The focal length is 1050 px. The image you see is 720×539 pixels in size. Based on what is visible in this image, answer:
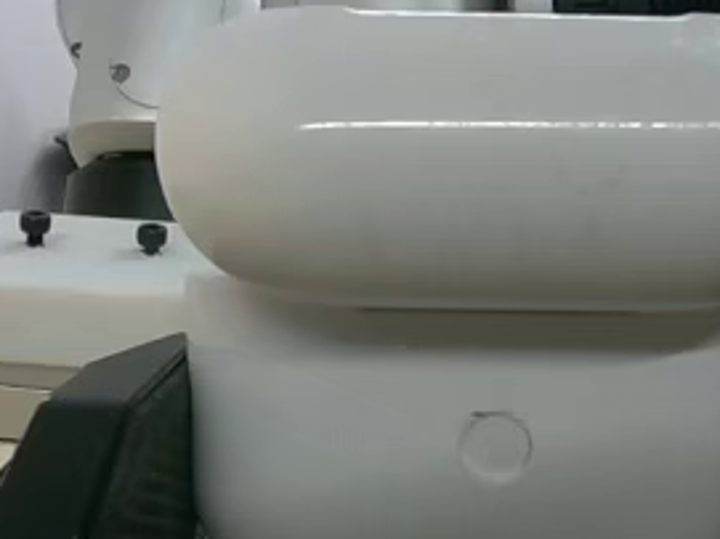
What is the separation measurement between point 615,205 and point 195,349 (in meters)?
0.038

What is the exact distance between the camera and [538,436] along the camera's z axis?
0.083 meters

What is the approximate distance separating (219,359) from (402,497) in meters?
0.019

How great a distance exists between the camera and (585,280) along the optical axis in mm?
77

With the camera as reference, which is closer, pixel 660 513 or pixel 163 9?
pixel 660 513

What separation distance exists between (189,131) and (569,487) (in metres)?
0.041

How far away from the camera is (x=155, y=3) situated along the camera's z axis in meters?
0.222

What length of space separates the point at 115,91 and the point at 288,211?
0.432 ft

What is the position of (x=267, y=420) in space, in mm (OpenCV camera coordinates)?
(-8, 12, 86)

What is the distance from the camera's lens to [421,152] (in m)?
0.074

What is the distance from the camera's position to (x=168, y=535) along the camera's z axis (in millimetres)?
83

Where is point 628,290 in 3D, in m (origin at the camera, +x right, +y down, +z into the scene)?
(0.020, 0.002, 0.077)

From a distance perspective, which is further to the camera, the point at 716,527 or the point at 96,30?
the point at 96,30

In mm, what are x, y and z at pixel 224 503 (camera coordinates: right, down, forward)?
(-11, 20, 88)

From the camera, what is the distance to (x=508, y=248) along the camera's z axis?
7.5 centimetres

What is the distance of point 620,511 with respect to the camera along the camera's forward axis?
0.274 ft

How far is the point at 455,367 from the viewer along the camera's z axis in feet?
0.274

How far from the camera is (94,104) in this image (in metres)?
0.196

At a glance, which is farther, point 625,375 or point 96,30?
point 96,30

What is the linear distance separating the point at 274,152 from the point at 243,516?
1.24 inches
